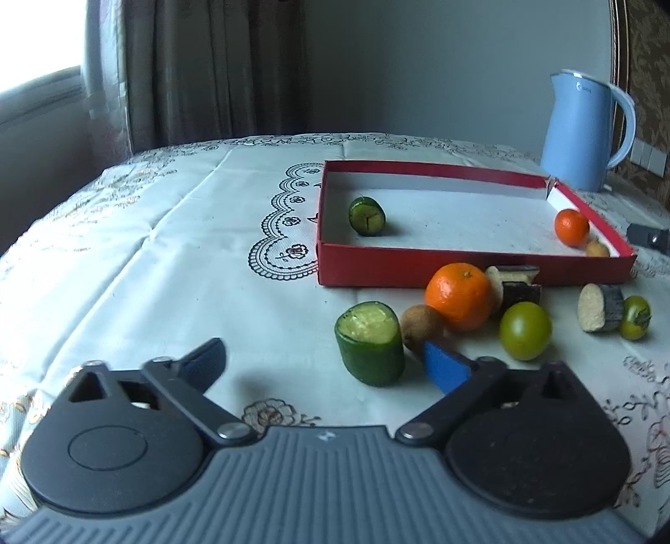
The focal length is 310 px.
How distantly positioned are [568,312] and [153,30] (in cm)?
93.9

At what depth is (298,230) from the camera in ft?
0.925

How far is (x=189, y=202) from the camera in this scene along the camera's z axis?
0.337 meters

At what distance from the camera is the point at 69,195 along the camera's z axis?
1.933 feet

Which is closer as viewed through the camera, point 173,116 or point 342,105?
point 173,116

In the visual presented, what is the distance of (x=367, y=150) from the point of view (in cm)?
49.9

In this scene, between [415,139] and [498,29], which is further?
[498,29]

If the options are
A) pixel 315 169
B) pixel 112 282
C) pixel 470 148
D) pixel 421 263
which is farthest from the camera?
pixel 470 148

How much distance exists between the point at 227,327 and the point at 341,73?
1.241 m

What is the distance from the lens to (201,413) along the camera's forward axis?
0.067 metres

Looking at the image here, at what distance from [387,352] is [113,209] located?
0.390 meters

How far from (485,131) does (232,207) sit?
1.102m

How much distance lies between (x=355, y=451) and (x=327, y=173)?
320 mm

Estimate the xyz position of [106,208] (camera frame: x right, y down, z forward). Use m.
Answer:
(-0.300, -0.079, 0.344)

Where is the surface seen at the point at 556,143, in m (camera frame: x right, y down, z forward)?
(0.446, -0.238, 0.449)

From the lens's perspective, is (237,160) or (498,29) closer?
(237,160)

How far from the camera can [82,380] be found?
0.233ft

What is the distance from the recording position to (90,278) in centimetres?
21.9

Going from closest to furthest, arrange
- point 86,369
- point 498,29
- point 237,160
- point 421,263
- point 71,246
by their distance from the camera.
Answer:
1. point 86,369
2. point 421,263
3. point 71,246
4. point 237,160
5. point 498,29

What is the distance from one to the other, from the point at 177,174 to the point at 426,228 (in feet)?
1.234

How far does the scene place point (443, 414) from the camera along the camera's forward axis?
6.6cm

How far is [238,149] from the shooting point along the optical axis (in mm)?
520

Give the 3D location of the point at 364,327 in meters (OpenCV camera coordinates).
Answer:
(0.018, 0.028, 0.143)
